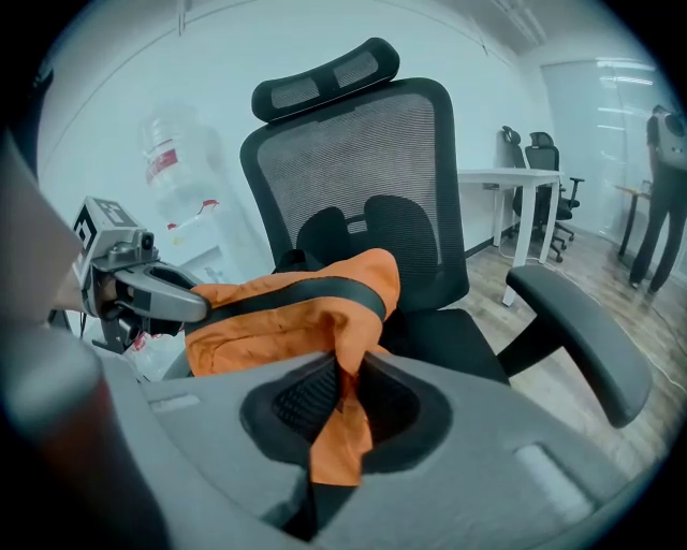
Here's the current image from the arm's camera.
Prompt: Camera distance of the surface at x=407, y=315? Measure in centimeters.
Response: about 40.8 cm

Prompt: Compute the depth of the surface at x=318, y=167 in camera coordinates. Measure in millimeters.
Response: about 336 mm

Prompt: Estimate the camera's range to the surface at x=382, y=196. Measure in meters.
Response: about 0.319 m

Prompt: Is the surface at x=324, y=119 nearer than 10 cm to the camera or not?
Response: no

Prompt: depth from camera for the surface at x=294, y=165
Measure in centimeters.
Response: about 34.9 cm

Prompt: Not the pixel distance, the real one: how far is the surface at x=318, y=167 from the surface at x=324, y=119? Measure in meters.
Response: about 0.122 m

